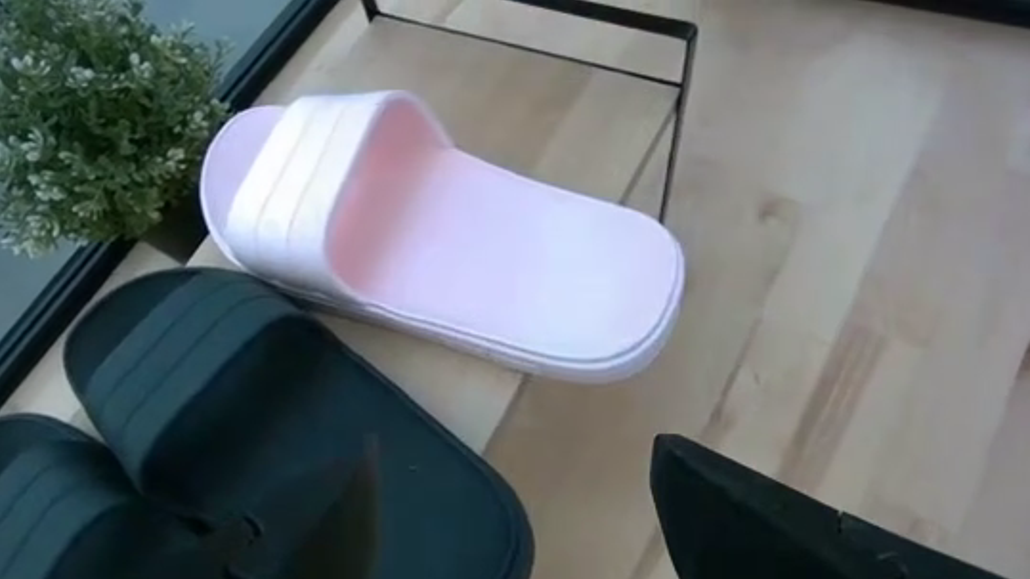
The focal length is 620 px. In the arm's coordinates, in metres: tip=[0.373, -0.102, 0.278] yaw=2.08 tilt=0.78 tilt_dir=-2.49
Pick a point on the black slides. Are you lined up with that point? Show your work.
Black slides: pixel (285, 448)
Spot straight below the gripper: (547, 572)
Offset right in the picture ≈ -0.082 m
Offset up in the picture ≈ 0.027 m
Picture right, in the arm's axes = (cos(yaw), sin(yaw)) = (cos(2.08), sin(2.08)) = (-0.487, 0.873)
Picture up, in the arm's axes = (-sin(yaw), cos(yaw)) = (-0.873, -0.487)
Move = offset right × picture right + offset up × picture up = -0.082 × (-0.487, 0.873) + 0.027 × (-0.873, -0.487) = (0.016, -0.085) m
New position = tip + move = (0.373, -0.102) + (0.016, -0.085) = (0.389, -0.187) m
Length of the move = √(0.016² + (-0.085)²) = 0.086 m
Lined up (within 0.02 m)? 0.086 ≥ 0.02, so no
